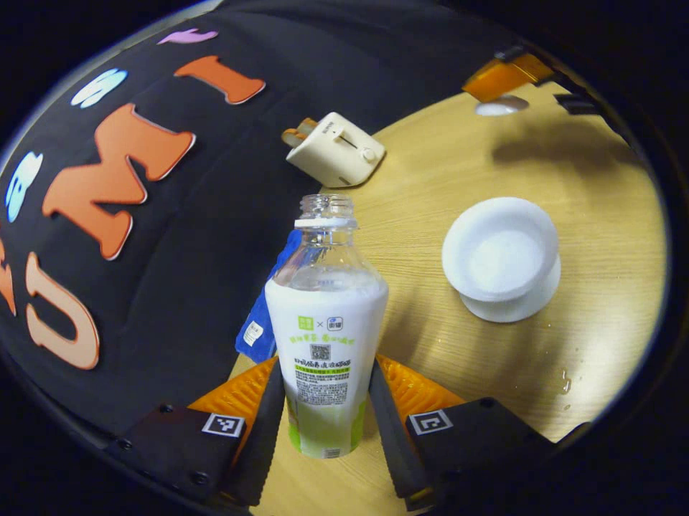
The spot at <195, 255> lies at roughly 0.476m from the camera.
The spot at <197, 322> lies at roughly 0.483m from the camera.
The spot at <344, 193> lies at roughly 0.570m from the camera.
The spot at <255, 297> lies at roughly 0.587m from the camera.
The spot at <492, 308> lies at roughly 0.156m from the camera.
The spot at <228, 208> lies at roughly 0.520m from the camera.
